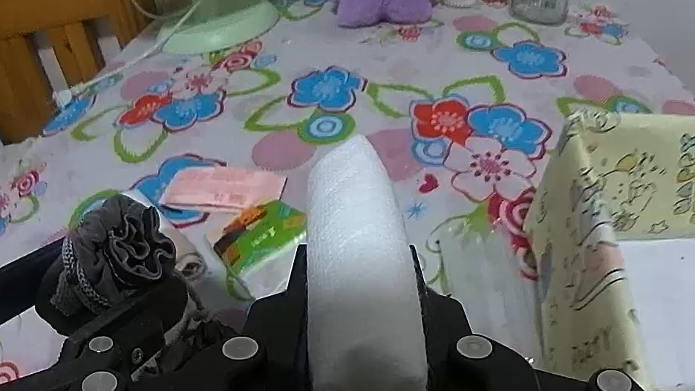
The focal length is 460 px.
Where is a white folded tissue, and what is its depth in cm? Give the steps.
Position in the image: (365, 266)
Endpoints: (307, 328), (423, 316)
Span in the image = sqrt((423 - 307)**2 + (328 - 316)**2) = 117 px
Physical span ~ 2.1 cm
Distance = focal length * physical span / span in the image = 460 * 2.1 / 117 = 8.3 cm
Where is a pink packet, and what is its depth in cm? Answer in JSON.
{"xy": [223, 189], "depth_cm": 32.3}
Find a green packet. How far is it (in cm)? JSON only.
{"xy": [260, 238], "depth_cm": 23.6}
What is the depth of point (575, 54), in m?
0.469
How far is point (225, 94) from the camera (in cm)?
45.5
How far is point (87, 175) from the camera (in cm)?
36.3
